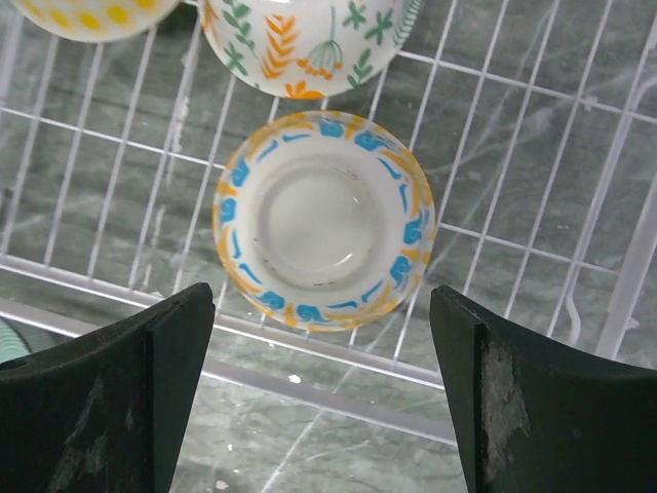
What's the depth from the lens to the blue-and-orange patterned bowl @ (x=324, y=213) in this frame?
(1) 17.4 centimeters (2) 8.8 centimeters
1
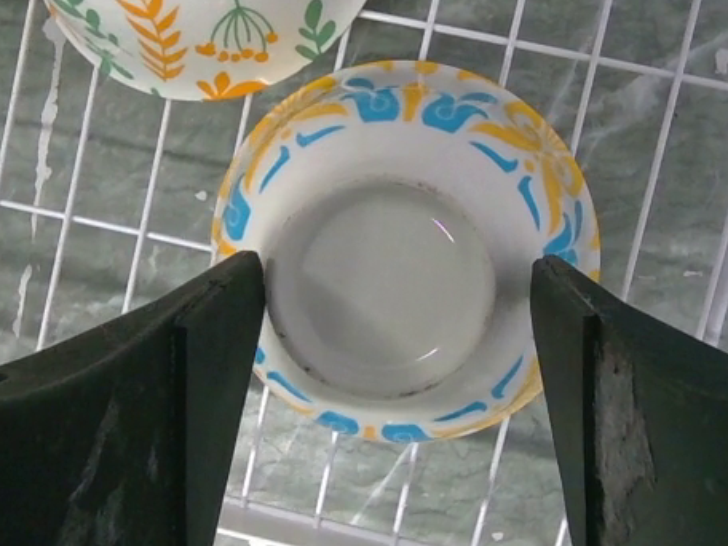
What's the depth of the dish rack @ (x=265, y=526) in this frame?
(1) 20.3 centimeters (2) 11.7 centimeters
1
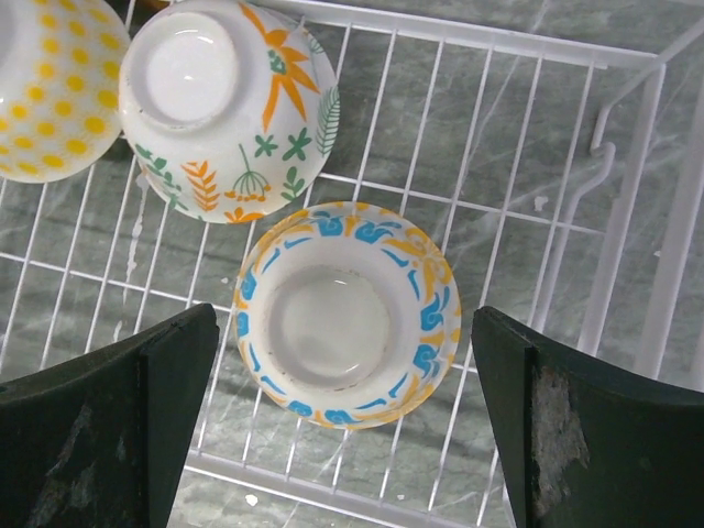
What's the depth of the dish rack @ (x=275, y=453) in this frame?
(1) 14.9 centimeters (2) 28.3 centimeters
2
